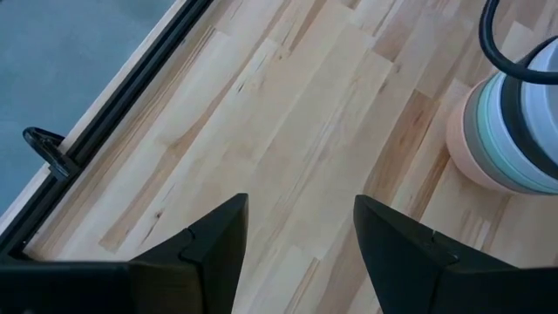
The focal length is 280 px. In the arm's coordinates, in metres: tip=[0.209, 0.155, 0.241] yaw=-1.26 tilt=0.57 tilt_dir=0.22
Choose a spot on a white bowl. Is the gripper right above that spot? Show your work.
White bowl: at (539, 95)
Spot straight below the gripper: (278, 218)
Error right in the picture ≈ 0.224 m
Error up in the picture ≈ 0.101 m
Picture right, in the arm's axes = (cos(yaw), sin(yaw)) = (cos(-1.26), sin(-1.26)) = (0.306, -0.952)
Picture up, in the arm's axes = (-sin(yaw), cos(yaw)) = (0.952, 0.306)
Move = error right × picture right + error up × picture up = 0.224 × (0.306, -0.952) + 0.101 × (0.952, 0.306) = (0.165, -0.182) m
Goal = tip + move = (0.209, 0.155) + (0.165, -0.182) = (0.374, -0.027) m
Length of the move = √(0.165² + (-0.182)²) = 0.246 m
Lined up (within 0.02 m)? 0.246 ≥ 0.02, so no
